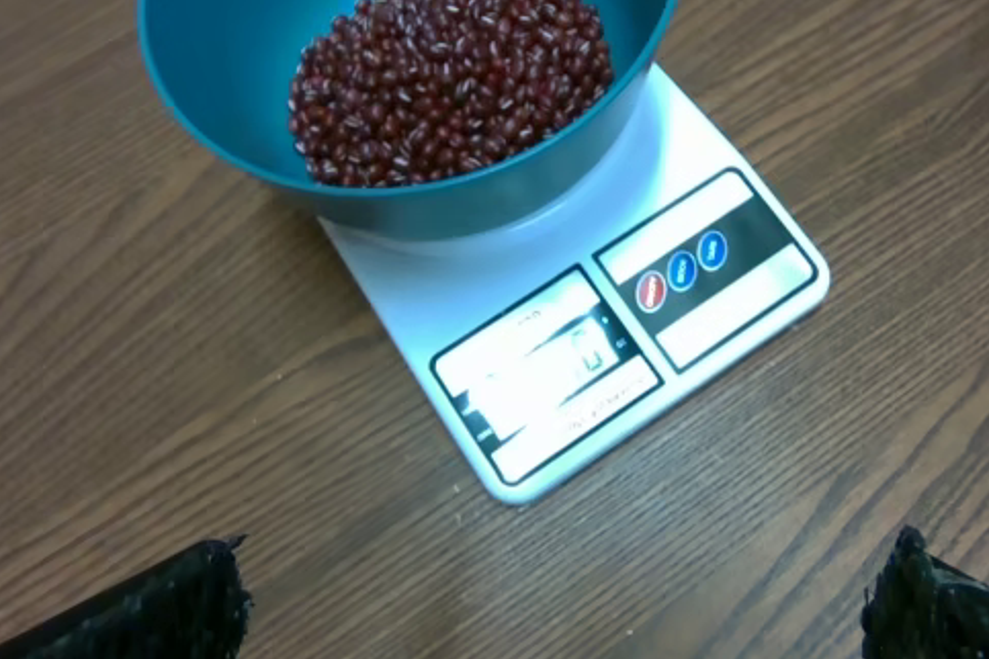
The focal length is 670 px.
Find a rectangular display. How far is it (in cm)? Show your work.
Position in the image: (547, 371)
Edges: (468, 426), (620, 322)
Size in the image = √((620 - 468)² + (426 - 322)²) = 184 px
True size ≈ 6.7 cm
Depth = focal length · true size / size in the image = 670 · 6.7 / 184 = 24.4 cm
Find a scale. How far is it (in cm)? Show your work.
Position in the image: (564, 320)
Edges: (413, 372), (740, 154)
Size in the image = √((740 - 413)² + (372 - 154)²) = 393 px
True size ≈ 15.3 cm
Depth = focal length · true size / size in the image = 670 · 15.3 / 393 = 26.1 cm
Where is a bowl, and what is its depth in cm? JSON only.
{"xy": [228, 25], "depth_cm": 23.4}
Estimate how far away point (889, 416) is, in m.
0.247
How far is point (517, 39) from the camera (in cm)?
24.7
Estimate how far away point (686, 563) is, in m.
0.235
